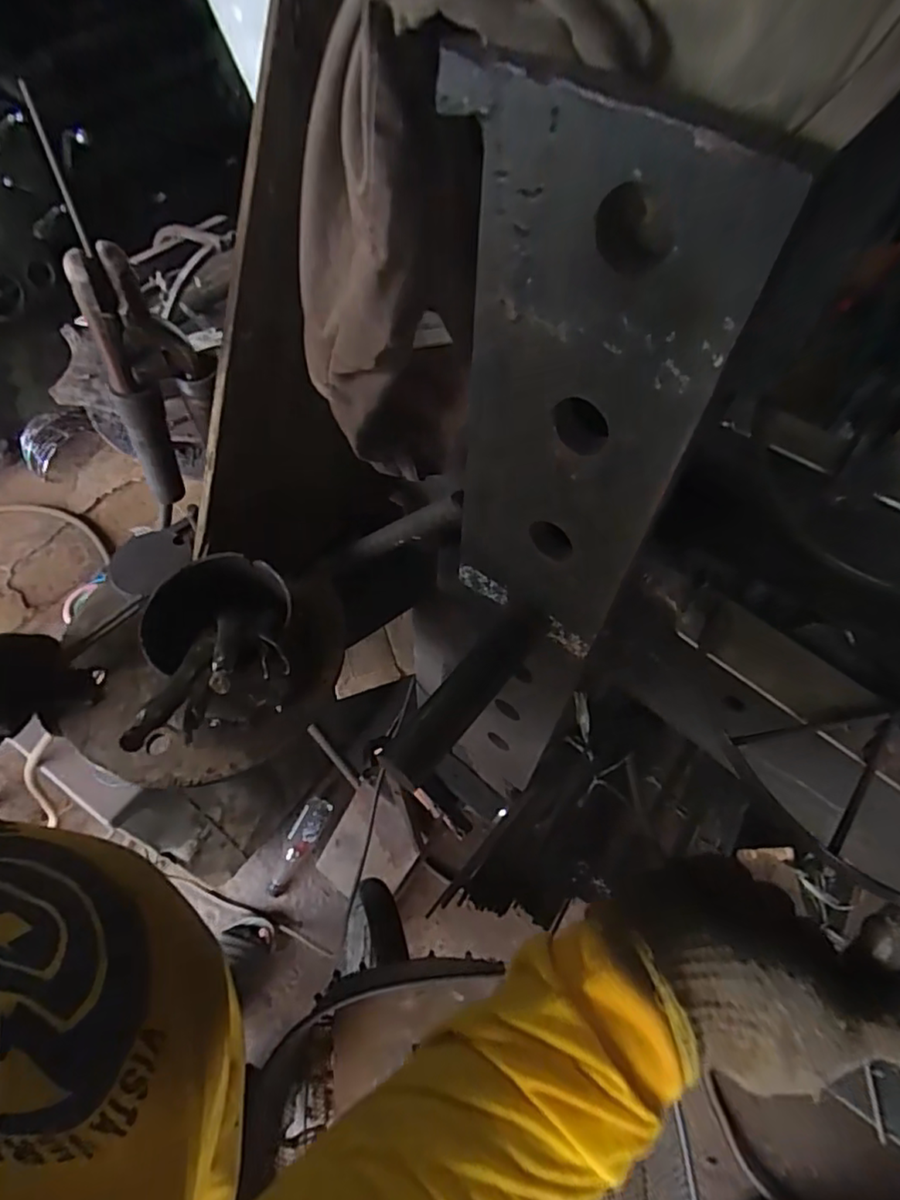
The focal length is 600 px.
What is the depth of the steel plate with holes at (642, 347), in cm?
33.0
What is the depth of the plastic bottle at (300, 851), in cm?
122.5
